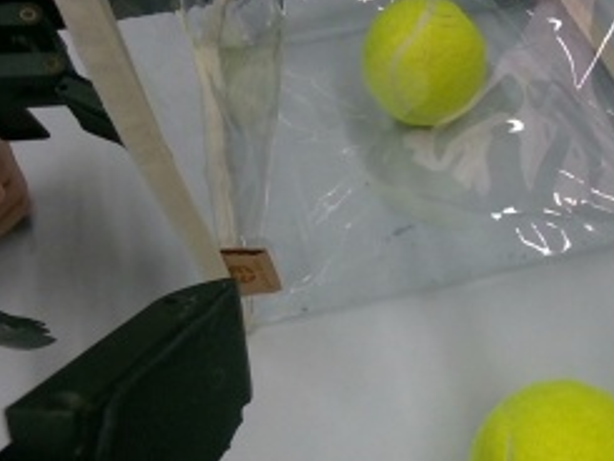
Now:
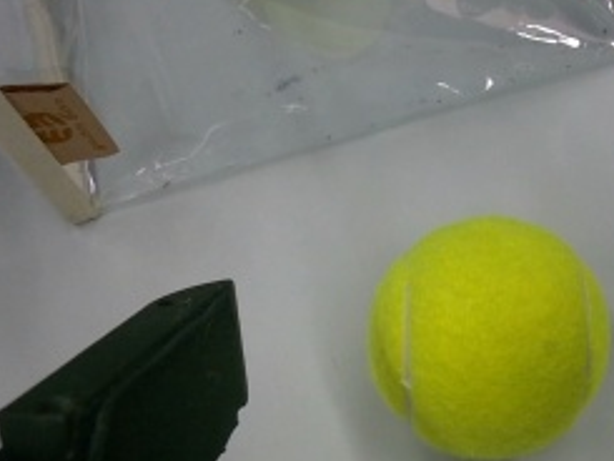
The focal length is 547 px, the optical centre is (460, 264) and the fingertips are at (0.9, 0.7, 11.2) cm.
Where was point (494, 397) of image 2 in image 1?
out of view
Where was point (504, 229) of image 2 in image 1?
[584, 399]
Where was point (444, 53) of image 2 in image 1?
[529, 216]
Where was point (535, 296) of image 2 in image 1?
[606, 459]
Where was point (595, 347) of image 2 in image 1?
out of view
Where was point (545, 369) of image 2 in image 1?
out of view
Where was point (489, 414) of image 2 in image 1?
out of view
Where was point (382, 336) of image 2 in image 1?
out of view
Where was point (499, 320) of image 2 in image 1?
out of view
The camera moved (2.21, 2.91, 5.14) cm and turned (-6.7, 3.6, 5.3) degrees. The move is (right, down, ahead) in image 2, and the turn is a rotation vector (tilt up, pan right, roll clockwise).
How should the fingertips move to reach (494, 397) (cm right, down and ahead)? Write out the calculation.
Same point in image 1: out of view, so can't triangulate
Estimated depth ≈ 12.4 cm
Right of the camera = (x − centre x) × depth / focal length = (494 − 460) × 12.4 / 547 = 0.8 cm
Down from the camera = (y − centre y) × depth / focal length = (397 − 264) × 12.4 / 547 = 3.0 cm
Offset = (right, down, depth) − fingertips = (0.8, 3.0, 12.4) − (0.9, 0.7, 11.2) = (-0.1, 2.3, 1.2) cm
Between the fingers? no
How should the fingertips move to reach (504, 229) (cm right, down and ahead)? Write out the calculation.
Same point in image 1: (584, 399)
Lens distortion: small
Corrected for the turn = (584, 399) rotated by (6.7, -3.6, -5.3) degrees = (555, 322)
Shift in y = 322 − 229 = 93 px
Pixels from centre = 322 − 264 = 58 px
Depth = (focal length × move down − pixels from centre × move ahead) / shift = (547 × 2.91 − 58 × 5.14) / 93 = (1591.77 − 298.12) / 93 = 1293.65 / 93 = 13.9 cm
Right of the camera = (x − centre x) × depth / focal length = (504 − 460) × 13.9 / 547 = 1.1 cm
Down from the camera = (y − centre y) × depth / focal length = (229 − 264) × 13.9 / 547 = -0.9 cm
Offset = (right, down, depth) − fingertips = (1.1, -0.9, 13.9) − (0.9, 0.7, 11.2) = (0.2, -1.6, 2.7) cm
Between the fingers? no
